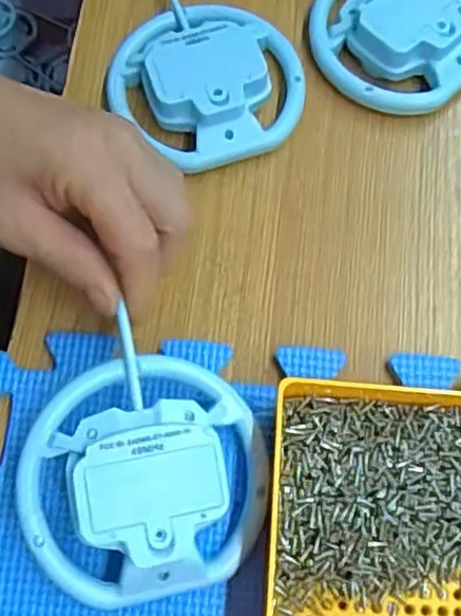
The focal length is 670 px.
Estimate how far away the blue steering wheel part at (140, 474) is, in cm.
27.9
